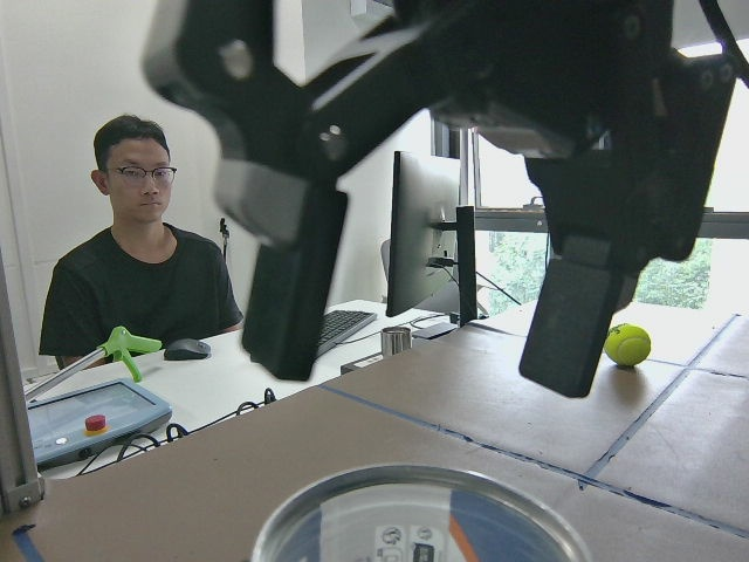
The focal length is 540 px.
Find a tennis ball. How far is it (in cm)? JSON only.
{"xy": [627, 342], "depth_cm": 81.8}
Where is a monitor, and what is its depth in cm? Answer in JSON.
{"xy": [425, 178], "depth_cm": 114.7}
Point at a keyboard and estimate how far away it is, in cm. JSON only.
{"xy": [342, 324], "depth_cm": 147.4}
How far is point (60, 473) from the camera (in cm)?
77.0
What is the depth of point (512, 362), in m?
0.877
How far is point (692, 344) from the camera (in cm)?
93.6
